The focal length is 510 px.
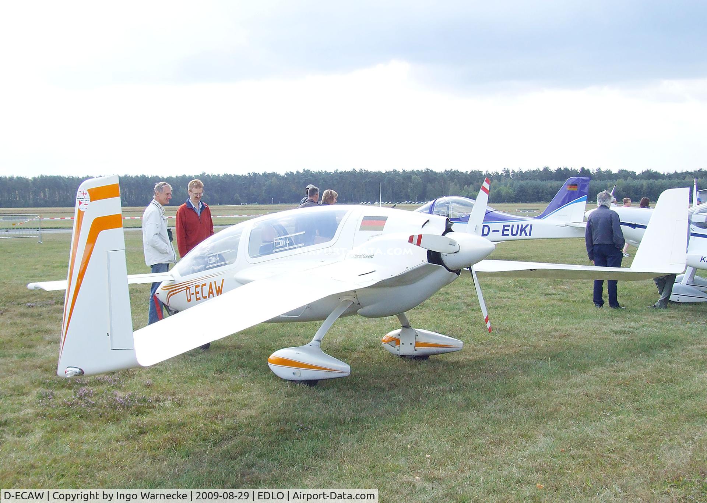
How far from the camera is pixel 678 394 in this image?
15.7 feet

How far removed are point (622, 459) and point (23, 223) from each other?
1778 inches

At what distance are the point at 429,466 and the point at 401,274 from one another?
1.98 meters

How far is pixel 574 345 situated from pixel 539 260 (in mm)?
10271

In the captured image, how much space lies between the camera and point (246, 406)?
4.94 metres

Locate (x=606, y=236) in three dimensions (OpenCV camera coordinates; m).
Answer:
(4.59, -0.28, 9.22)

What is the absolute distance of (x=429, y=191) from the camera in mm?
46219

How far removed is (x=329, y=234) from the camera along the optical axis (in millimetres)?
5867

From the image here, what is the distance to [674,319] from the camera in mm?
8219

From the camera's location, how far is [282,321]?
614 centimetres

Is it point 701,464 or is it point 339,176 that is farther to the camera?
point 339,176

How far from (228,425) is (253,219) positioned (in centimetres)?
279

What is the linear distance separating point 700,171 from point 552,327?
2598 cm

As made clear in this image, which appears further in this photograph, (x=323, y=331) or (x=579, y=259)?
(x=579, y=259)

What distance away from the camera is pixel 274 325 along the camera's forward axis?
324 inches

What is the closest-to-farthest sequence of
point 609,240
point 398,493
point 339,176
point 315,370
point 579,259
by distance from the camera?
1. point 398,493
2. point 315,370
3. point 609,240
4. point 579,259
5. point 339,176

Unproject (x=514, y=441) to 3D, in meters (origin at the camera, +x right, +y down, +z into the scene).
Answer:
(1.26, 1.49, 3.96)

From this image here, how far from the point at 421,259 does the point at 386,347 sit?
1.83 metres

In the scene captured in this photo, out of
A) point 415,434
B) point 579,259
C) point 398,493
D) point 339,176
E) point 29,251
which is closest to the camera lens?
point 398,493

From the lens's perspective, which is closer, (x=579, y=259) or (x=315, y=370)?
(x=315, y=370)

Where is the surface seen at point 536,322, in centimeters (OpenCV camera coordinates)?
(298, 115, 824)

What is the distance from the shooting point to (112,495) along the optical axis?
3.36m

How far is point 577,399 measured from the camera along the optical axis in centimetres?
476
